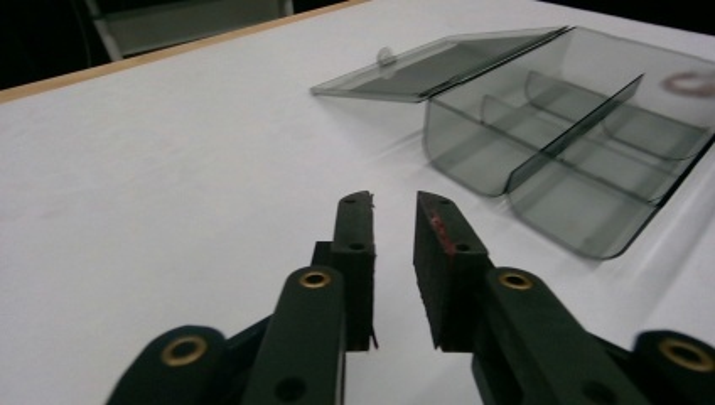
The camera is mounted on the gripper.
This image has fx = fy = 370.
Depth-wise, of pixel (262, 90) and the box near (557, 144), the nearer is the box near (557, 144).
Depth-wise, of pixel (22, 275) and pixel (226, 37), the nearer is pixel (22, 275).
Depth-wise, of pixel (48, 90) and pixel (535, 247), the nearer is pixel (535, 247).
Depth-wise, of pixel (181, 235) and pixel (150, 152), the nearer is pixel (181, 235).
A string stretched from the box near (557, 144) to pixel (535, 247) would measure 6.6 cm.
